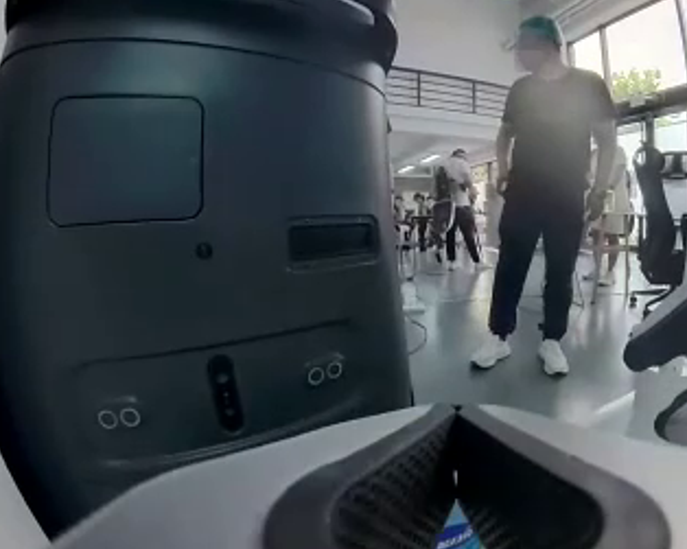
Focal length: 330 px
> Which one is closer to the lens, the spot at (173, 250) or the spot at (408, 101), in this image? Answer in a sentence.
Of the spot at (173, 250) and the spot at (408, 101), the lower depth value goes to the spot at (173, 250).
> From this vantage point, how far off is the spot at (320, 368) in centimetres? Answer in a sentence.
The distance from the camera to the spot at (320, 368) is 41.5cm.
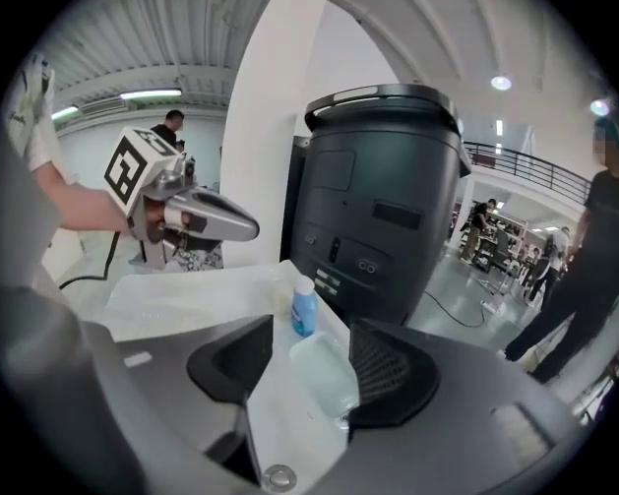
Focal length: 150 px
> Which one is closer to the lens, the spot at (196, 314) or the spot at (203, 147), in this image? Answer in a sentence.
Of the spot at (196, 314) and the spot at (203, 147), the lower depth value goes to the spot at (196, 314).
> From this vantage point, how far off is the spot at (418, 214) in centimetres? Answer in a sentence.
The distance from the camera to the spot at (418, 214) is 30.4cm.
